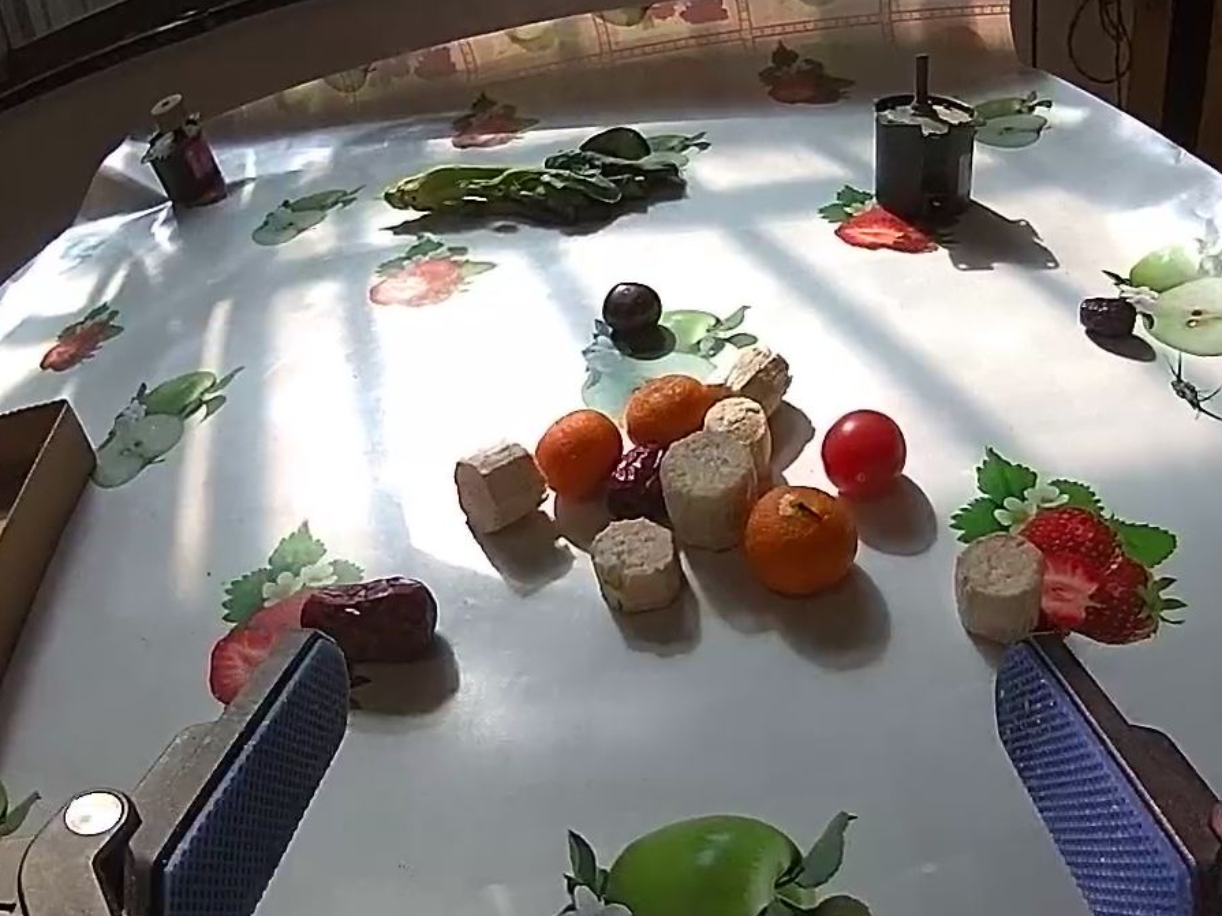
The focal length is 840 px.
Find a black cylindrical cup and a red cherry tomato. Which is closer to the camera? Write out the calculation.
Black cylindrical cup: at (923, 161), depth ≈ 42.9 cm
Red cherry tomato: at (864, 451), depth ≈ 27.2 cm
Compare the depths: 27.2 < 42.9
Closer to the camera: red cherry tomato
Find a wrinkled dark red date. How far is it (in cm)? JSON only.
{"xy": [373, 619], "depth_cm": 23.5}
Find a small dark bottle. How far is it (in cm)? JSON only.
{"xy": [189, 161], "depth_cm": 63.6}
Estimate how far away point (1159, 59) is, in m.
1.210
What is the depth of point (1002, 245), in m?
0.419
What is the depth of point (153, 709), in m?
0.234
